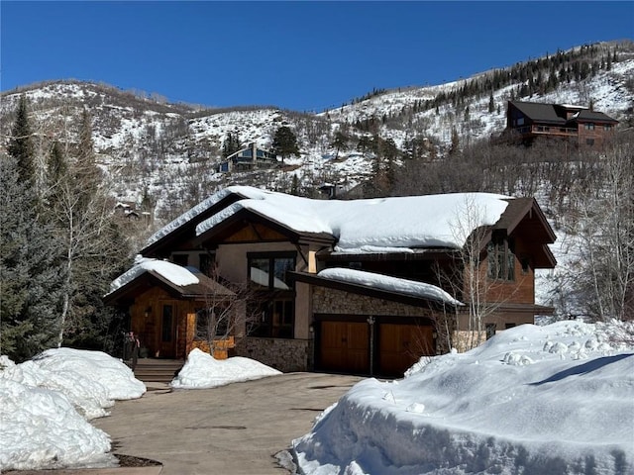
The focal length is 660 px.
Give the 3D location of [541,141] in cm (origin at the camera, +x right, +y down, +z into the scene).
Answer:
(2397, -1032, 7056)

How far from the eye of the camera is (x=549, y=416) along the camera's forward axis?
6.17 meters

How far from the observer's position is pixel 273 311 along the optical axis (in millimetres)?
25469

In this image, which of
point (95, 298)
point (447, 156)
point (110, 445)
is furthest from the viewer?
point (447, 156)

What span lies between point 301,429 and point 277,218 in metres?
12.8

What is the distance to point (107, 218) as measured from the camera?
1185 inches

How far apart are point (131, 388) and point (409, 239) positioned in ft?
34.4

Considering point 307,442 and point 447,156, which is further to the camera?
point 447,156

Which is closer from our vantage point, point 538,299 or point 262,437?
point 262,437

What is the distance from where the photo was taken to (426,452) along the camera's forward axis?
6.55 metres

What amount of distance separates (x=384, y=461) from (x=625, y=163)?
4006 cm

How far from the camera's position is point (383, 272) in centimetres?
2366

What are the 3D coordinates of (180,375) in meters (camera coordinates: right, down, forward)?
(-4.27, 4.34, 20.72)

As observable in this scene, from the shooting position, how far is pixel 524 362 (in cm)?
838

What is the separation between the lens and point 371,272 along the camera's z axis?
23703 mm

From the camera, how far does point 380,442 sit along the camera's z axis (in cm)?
759

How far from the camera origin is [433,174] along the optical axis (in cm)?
5684

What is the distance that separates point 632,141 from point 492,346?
2275 inches

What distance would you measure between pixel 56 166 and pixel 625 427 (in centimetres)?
3409

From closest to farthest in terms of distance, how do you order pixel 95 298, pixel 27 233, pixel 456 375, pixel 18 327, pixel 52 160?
1. pixel 456 375
2. pixel 18 327
3. pixel 27 233
4. pixel 95 298
5. pixel 52 160

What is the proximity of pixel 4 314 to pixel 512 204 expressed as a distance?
56.4ft

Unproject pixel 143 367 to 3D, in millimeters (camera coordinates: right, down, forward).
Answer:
(-6116, 4583, 23234)
